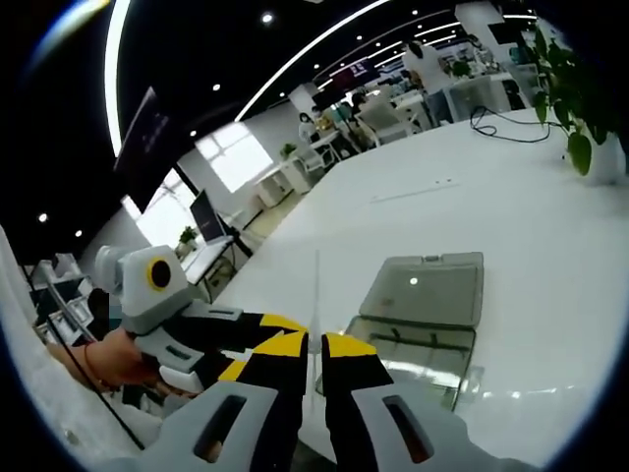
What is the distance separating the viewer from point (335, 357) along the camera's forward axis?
0.087 meters

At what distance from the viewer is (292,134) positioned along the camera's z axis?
5576 mm

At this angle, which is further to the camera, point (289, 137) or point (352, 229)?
point (289, 137)

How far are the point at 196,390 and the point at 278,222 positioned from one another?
3.738m

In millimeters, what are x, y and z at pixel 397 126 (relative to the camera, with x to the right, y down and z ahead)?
(815, -1132, 1727)

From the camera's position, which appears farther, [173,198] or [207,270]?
[173,198]

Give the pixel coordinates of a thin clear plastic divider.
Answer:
(316,285)

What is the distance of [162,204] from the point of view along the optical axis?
374.6 centimetres

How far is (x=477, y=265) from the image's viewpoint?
0.218 meters

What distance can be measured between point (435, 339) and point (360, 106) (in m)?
2.163

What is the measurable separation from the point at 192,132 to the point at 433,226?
5.488m

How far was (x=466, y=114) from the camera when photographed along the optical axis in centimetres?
102.2

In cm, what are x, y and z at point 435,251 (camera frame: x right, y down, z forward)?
(20.8, 1.9, 31.7)

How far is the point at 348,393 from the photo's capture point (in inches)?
2.42

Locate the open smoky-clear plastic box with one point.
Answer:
(413, 359)

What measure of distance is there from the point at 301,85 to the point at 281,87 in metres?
0.590

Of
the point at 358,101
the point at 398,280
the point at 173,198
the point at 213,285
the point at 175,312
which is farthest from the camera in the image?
the point at 173,198

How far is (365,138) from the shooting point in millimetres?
3548

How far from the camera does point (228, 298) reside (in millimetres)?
657
